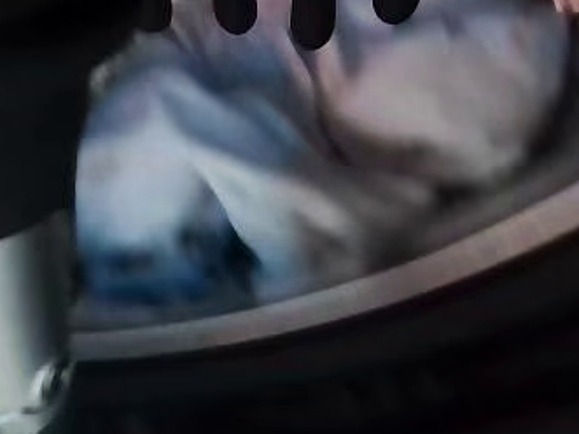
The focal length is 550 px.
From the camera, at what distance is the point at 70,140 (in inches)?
2.44

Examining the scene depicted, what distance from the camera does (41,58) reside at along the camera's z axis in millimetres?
50

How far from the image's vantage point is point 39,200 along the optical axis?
62 mm

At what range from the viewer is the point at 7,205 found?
0.060m

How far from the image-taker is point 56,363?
8.1cm

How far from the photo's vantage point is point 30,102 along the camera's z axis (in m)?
0.053
